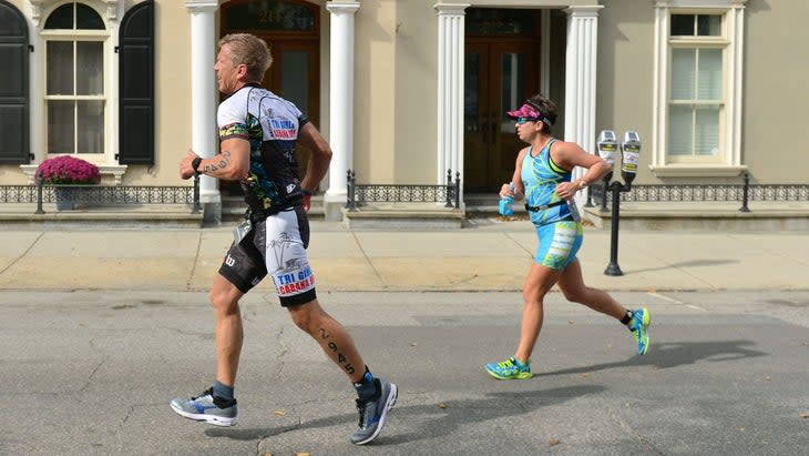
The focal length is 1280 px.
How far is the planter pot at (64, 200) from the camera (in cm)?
1643.8
